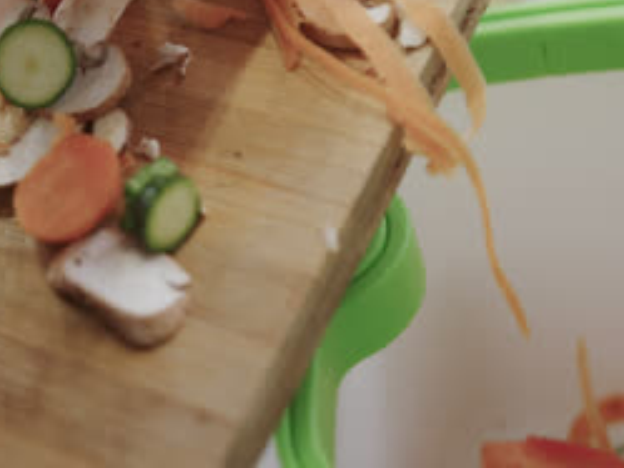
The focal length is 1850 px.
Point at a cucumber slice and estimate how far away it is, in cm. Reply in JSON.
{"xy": [161, 206], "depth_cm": 58.7}
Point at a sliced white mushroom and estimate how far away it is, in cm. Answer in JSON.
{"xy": [124, 286], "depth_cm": 58.0}
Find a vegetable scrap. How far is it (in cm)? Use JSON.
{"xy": [384, 58], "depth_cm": 63.2}
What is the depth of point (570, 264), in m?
0.81
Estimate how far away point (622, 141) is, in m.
0.79
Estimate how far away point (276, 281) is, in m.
0.58
